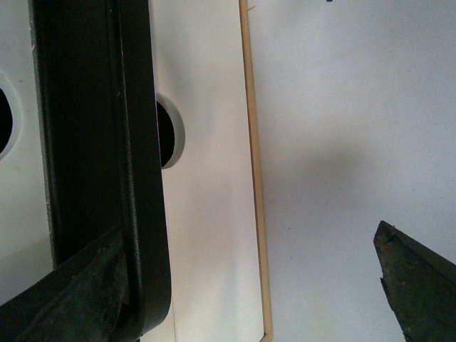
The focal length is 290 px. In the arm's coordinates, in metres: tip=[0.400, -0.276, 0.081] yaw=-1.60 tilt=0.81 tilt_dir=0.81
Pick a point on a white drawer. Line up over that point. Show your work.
White drawer: pixel (18, 228)
Going straight down, the gripper lands at: (349, 199)
Gap right in the picture ≈ -0.052 m
Gap up in the picture ≈ 0.000 m
Picture right, in the arm's axes = (cos(yaw), sin(yaw)) = (cos(-1.60), sin(-1.60)) = (-0.029, -1.000)
Picture up, in the arm's axes = (-sin(yaw), cos(yaw)) = (1.000, -0.029)
Move = gap right · picture right + gap up · picture up = -0.052 · (-0.029, -1.000) + 0.000 · (1.000, -0.029) = (0.002, 0.052) m
Target = tip + move = (0.400, -0.276) + (0.002, 0.052) = (0.402, -0.224) m
Distance to move = √(0.002² + 0.052²) = 0.052 m
Already lined up (within 0.02 m)? 0.052 ≥ 0.02, so no
